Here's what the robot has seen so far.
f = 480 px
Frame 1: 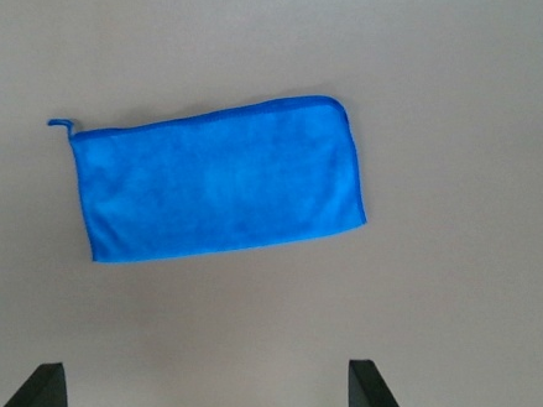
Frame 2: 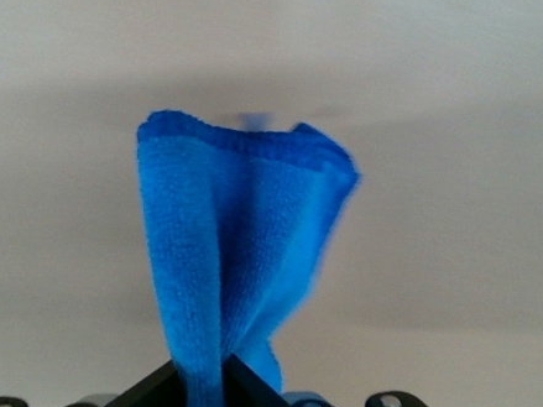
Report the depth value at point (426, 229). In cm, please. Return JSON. {"value_cm": 28.6}
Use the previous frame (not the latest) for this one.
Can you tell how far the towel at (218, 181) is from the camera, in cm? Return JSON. {"value_cm": 49.7}
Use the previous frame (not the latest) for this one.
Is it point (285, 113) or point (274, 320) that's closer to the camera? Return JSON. {"value": "point (285, 113)"}
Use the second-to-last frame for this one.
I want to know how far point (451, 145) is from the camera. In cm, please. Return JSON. {"value_cm": 49.8}
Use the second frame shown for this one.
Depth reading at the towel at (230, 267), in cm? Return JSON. {"value_cm": 16.9}
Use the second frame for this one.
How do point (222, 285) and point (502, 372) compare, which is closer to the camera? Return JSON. {"value": "point (222, 285)"}
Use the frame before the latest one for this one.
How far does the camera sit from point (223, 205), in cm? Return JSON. {"value_cm": 50.5}
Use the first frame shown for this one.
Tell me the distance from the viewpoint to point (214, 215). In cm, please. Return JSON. {"value_cm": 50.9}
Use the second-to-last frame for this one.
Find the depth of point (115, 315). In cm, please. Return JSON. {"value_cm": 54.5}
